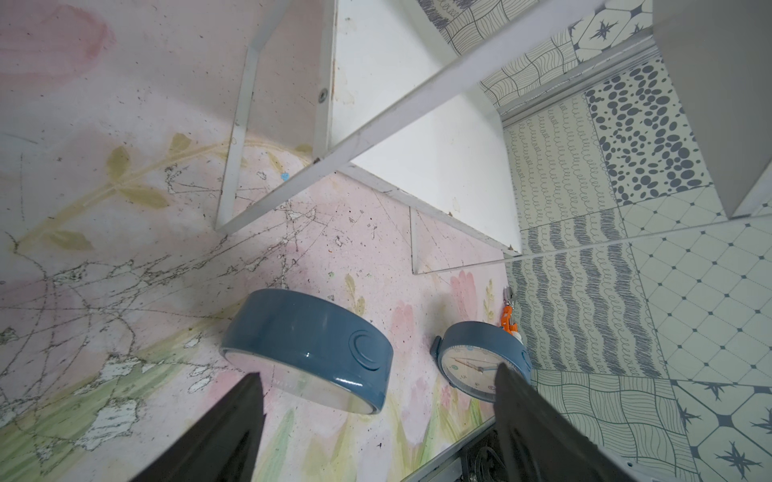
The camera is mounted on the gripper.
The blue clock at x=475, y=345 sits 305 mm from the gripper's fingertips.
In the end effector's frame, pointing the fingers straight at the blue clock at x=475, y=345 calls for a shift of 126 mm right and 197 mm down.
